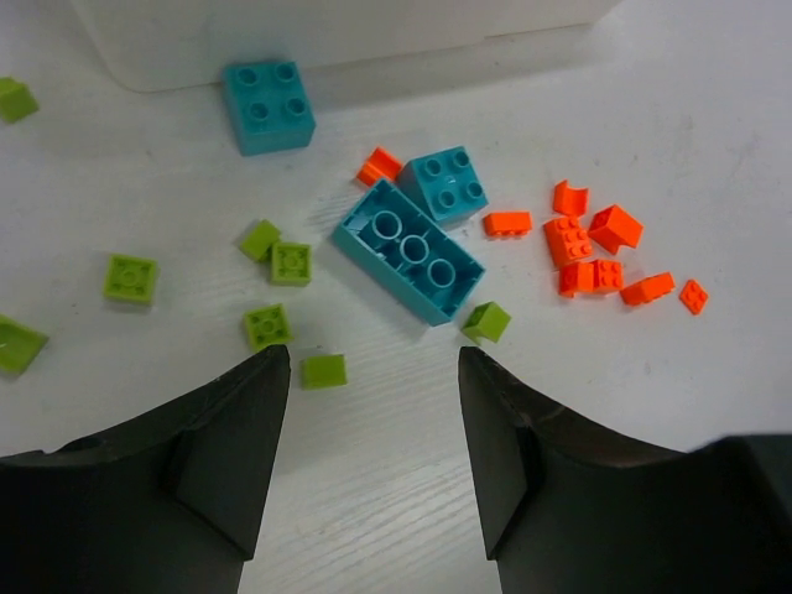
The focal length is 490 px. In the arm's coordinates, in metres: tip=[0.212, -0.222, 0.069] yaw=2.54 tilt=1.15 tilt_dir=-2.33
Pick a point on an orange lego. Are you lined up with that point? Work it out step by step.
Orange lego: pixel (614, 229)
Where the gripper would land if lowered straight down: (342, 373)
Offset right in the picture ≈ 0.149 m
Offset up in the picture ≈ 0.082 m
Picture right, in the arm's axes = (cos(yaw), sin(yaw)) = (cos(2.54), sin(2.54)) = (-0.824, 0.566)
Picture up, in the arm's axes = (-sin(yaw), cos(yaw)) = (-0.566, -0.824)
Move = offset right · picture right + offset up · picture up = 0.149 · (-0.824, 0.566) + 0.082 · (-0.566, -0.824) = (-0.169, 0.017) m
Goal = tip + move = (0.212, -0.222) + (-0.169, 0.017) = (0.043, -0.205) m
Distance to move = √((-0.169)² + 0.017²) = 0.170 m
Lined up (within 0.02 m)? 0.170 ≥ 0.02, so no
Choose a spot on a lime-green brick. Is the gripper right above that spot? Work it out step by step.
Lime-green brick: pixel (488, 321)
Where the gripper would land if lowered straight down: (342, 373)
Offset right in the picture ≈ 0.068 m
Offset up in the picture ≈ 0.026 m
Picture right, in the arm's axes = (cos(yaw), sin(yaw)) = (cos(2.54), sin(2.54)) = (-0.824, 0.566)
Picture up, in the arm's axes = (-sin(yaw), cos(yaw)) = (-0.566, -0.824)
Move = offset right · picture right + offset up · picture up = 0.068 · (-0.824, 0.566) + 0.026 · (-0.566, -0.824) = (-0.071, 0.017) m
Goal = tip + move = (0.212, -0.222) + (-0.071, 0.017) = (0.141, -0.205) m
Distance to move = √((-0.071)² + 0.017²) = 0.073 m
Lined up (within 0.02 m)? 0.073 ≥ 0.02, so no
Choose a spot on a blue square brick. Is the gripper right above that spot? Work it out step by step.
Blue square brick: pixel (270, 114)
Where the gripper would land if lowered straight down: (342, 373)
Offset right in the picture ≈ -0.036 m
Offset up in the picture ≈ 0.105 m
Picture right, in the arm's axes = (cos(yaw), sin(yaw)) = (cos(2.54), sin(2.54)) = (-0.824, 0.566)
Picture up, in the arm's axes = (-sin(yaw), cos(yaw)) = (-0.566, -0.824)
Move = offset right · picture right + offset up · picture up = -0.036 · (-0.824, 0.566) + 0.105 · (-0.566, -0.824) = (-0.030, -0.107) m
Goal = tip + move = (0.212, -0.222) + (-0.030, -0.107) = (0.182, -0.329) m
Distance to move = √((-0.030)² + (-0.107)²) = 0.111 m
Lined up (within 0.02 m)? 0.111 ≥ 0.02, so no
